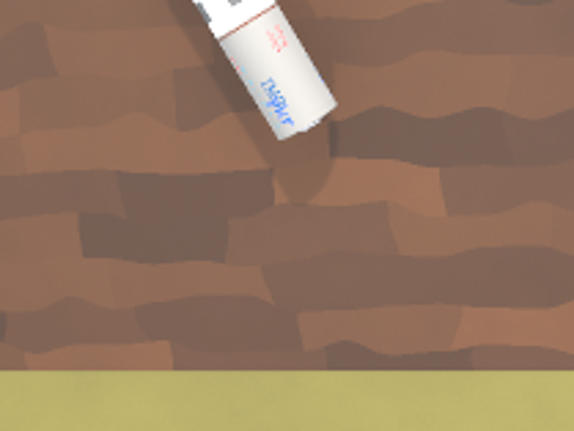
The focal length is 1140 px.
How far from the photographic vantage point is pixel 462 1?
1.125ft

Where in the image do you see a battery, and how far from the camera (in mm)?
(245, 20), 336 mm

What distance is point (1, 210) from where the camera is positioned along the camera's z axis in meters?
0.392

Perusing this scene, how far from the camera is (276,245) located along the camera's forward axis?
37.7 centimetres

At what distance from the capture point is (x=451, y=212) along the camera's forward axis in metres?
0.362

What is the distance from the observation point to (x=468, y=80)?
349 millimetres
